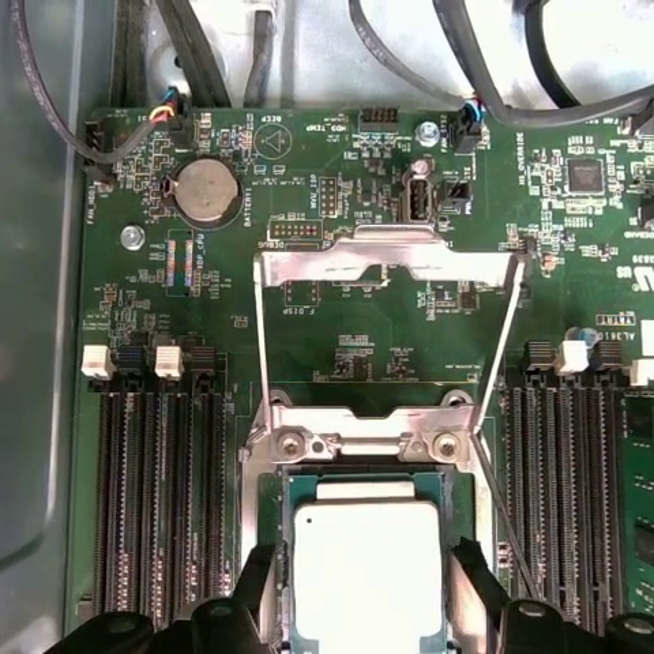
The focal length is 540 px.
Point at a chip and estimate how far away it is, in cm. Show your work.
Pixel: (585, 170)
Endpoints: (568, 177), (602, 177)
Size in the image = 602 - 568 = 34 px
True size ≈ 1.1 cm
Depth = focal length * true size / size in the image = 540 * 1.1 / 34 = 17.5 cm
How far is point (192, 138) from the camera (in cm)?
17.4
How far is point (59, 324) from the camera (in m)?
0.161
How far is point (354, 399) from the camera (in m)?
0.167
